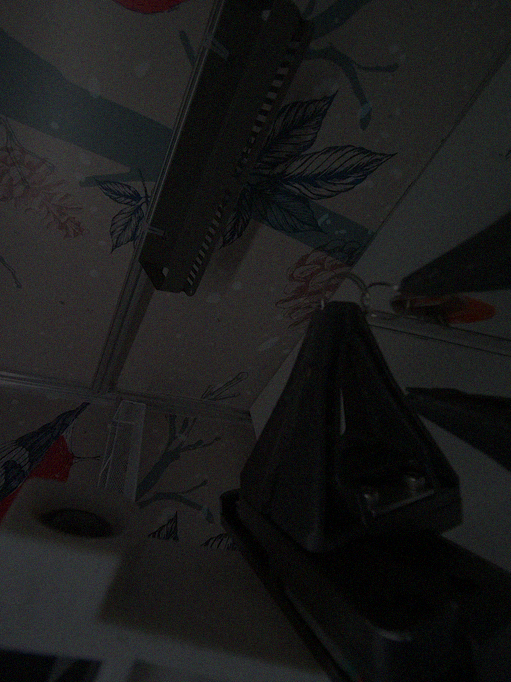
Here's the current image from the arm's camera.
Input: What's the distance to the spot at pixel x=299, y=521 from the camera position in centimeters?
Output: 8.5cm.
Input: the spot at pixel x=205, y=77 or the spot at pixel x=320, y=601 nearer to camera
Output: The spot at pixel x=320, y=601.
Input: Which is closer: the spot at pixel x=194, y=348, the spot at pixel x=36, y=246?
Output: The spot at pixel x=36, y=246.
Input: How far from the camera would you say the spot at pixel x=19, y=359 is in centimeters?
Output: 69.2cm.
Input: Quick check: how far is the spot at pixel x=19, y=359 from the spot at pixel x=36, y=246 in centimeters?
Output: 29.8cm.
